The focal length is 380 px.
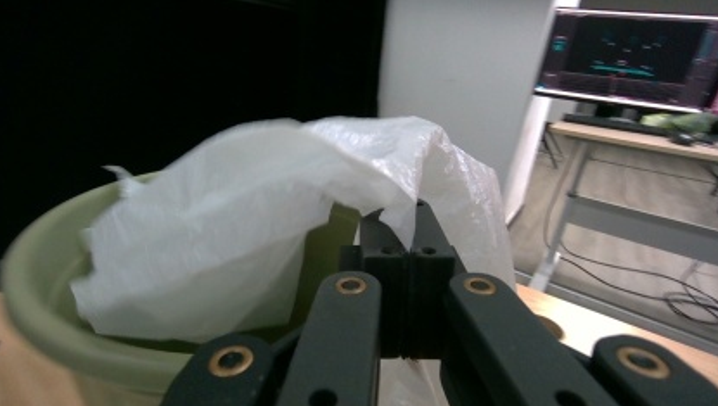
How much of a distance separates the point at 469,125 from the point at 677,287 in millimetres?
1266

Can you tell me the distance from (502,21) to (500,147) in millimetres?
533

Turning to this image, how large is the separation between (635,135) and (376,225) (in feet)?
5.245

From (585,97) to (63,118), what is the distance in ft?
6.040

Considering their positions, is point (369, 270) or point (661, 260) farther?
point (661, 260)

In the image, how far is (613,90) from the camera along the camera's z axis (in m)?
1.522

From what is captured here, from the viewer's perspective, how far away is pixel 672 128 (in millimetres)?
1399

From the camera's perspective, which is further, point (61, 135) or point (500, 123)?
point (500, 123)

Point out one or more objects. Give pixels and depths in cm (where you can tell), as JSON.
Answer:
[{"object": "bucket", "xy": [47, 291]}, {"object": "bag", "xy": [255, 223]}, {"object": "monitor", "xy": [639, 56], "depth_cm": 145.3}]

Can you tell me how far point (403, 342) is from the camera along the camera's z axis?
8.3 centimetres

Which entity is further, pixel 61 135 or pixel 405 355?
pixel 61 135

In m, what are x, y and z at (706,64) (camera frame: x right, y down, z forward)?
(1.271, -0.506, 1.369)

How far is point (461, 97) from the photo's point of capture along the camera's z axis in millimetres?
1737

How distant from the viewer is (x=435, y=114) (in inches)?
71.41

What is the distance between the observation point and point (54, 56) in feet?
3.028

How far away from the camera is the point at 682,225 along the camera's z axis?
152.0 cm

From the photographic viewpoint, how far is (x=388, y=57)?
6.051 ft

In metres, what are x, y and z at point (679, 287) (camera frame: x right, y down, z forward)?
(1.532, 0.406, 1.786)
